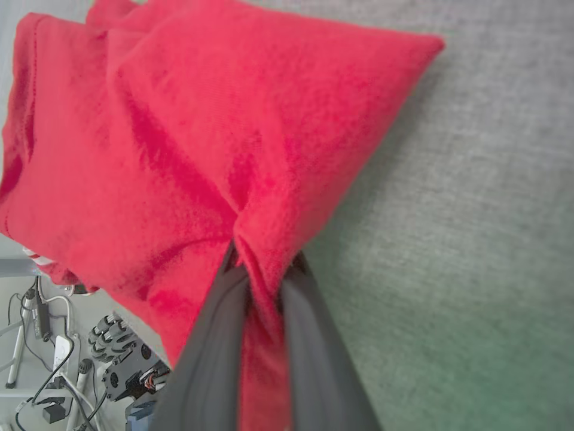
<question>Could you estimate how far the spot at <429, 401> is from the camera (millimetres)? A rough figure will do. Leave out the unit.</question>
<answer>90</answer>
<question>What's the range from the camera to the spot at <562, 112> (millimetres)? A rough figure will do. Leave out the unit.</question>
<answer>74</answer>
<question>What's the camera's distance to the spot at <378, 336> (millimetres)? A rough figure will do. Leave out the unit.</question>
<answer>97</answer>
